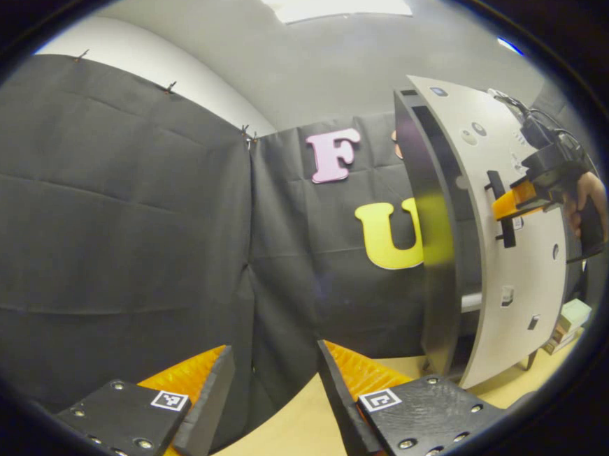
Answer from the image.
Camera distance of point (x=176, y=237)?
Answer: Approximately 0.672 m.
Point (x=118, y=114) — depth?
Answer: Approximately 0.480 m.
How far away does point (x=207, y=341) sit from the point where this was shot?
Answer: Approximately 0.660 m.
Is point (x=287, y=380) in excess of 0.5 m from the lens?
Answer: Yes.
Is point (x=384, y=314) located more distant from the camera compared to point (x=141, y=275)?
Answer: Yes.
Is point (x=107, y=346) nearer than 0.74 m to the camera or not?
Answer: Yes.
